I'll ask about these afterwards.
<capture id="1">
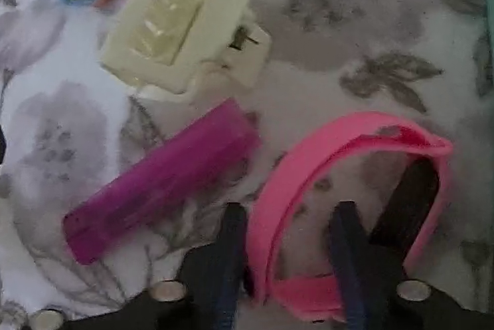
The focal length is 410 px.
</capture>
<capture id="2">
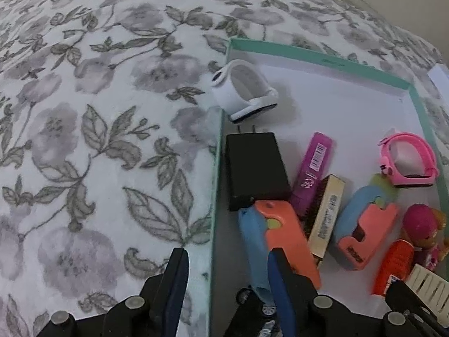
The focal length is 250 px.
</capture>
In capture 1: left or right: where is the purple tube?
left
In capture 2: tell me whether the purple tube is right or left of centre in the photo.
right
